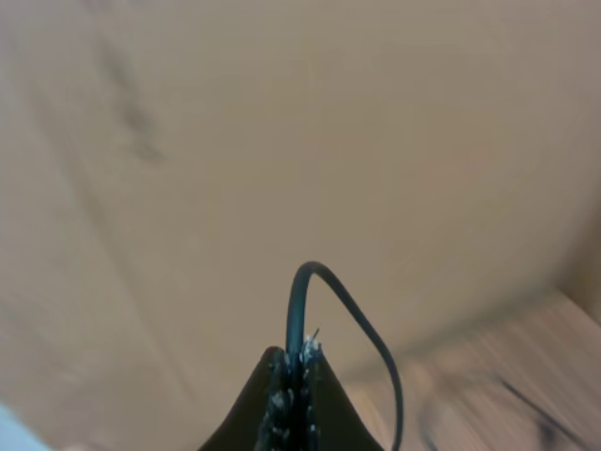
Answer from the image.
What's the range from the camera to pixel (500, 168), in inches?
17.7 inches

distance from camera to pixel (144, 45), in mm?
241 millimetres

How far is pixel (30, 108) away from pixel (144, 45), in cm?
7.6 centimetres

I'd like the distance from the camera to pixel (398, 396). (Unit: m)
0.578 metres

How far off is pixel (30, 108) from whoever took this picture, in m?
0.237 metres

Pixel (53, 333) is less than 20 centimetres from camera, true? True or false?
false

